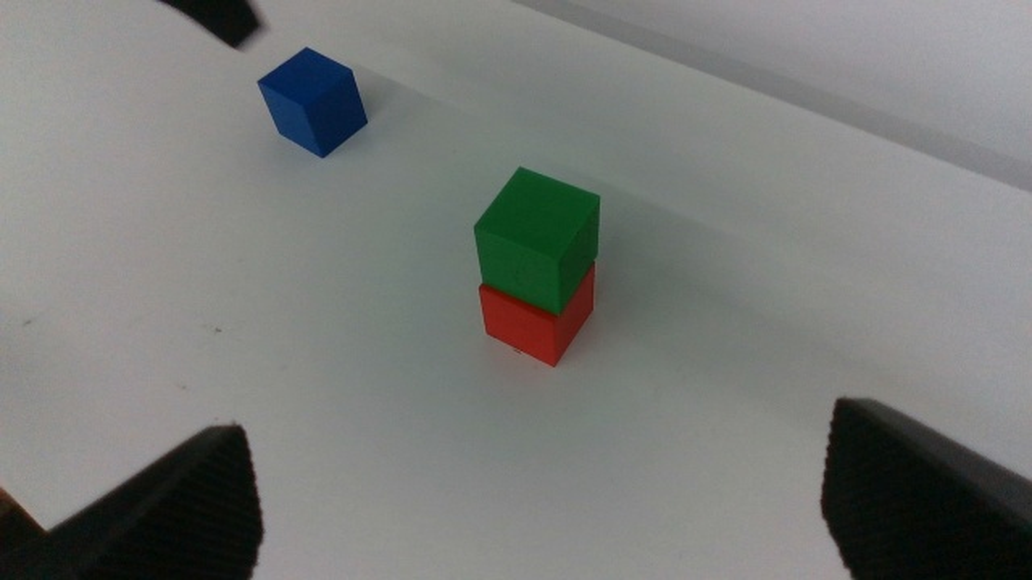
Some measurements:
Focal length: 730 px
- Quick check: width of the blue cube at (310,89)?
- ~70 millimetres
- Between the blue cube at (310,89) and the green cube at (536,231), what's closest to the camera?
- the green cube
- Now find how far the blue cube at (310,89) is from the green cube at (536,231).
- ~249 millimetres
